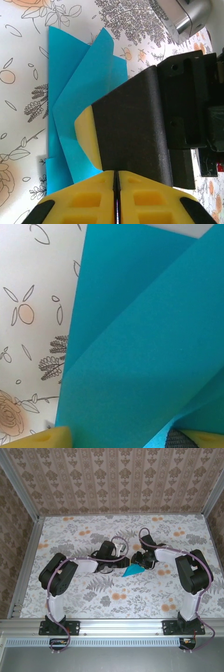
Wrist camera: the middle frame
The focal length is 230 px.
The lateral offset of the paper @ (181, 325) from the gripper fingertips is 1.6 centimeters right.
